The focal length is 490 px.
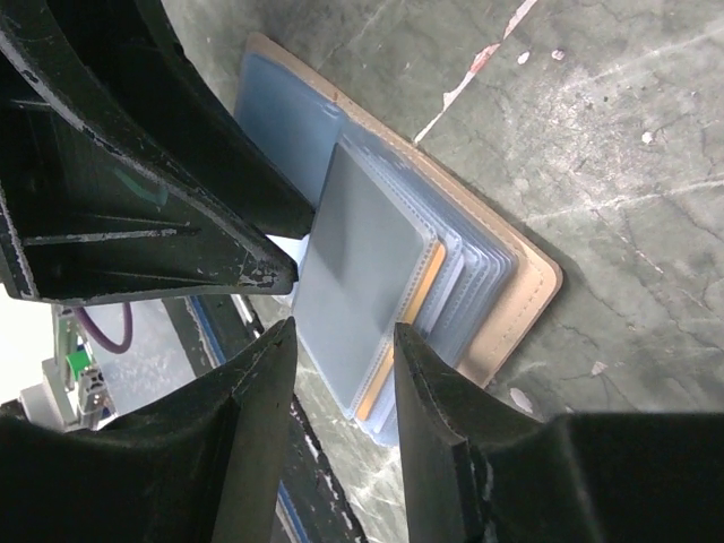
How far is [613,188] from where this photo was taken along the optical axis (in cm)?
11.4

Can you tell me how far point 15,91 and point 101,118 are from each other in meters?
0.022

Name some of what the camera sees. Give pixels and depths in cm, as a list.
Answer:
- grey card [365, 255]: 16.0 cm
- stacked sleeves [463, 273]: 13.3 cm

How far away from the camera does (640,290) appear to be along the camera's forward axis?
0.377 ft

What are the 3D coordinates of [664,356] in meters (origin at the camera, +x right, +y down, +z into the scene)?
(0.071, 0.020, 0.115)

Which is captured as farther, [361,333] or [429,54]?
[361,333]

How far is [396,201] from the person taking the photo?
5.64 inches

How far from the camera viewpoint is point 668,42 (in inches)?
3.88

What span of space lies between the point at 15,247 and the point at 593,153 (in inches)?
6.31

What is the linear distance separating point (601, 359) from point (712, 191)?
4.9cm

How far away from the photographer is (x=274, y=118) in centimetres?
19.5

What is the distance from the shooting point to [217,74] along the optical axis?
0.783 ft

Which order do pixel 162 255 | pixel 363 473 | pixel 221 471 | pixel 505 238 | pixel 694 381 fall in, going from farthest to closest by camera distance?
pixel 363 473
pixel 162 255
pixel 505 238
pixel 694 381
pixel 221 471

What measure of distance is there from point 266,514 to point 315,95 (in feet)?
0.458

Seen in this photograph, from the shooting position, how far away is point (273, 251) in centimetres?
16.0

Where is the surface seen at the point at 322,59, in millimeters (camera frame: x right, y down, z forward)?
(-14, -77, 178)

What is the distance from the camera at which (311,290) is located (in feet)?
0.636

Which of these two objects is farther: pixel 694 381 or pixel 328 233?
pixel 328 233
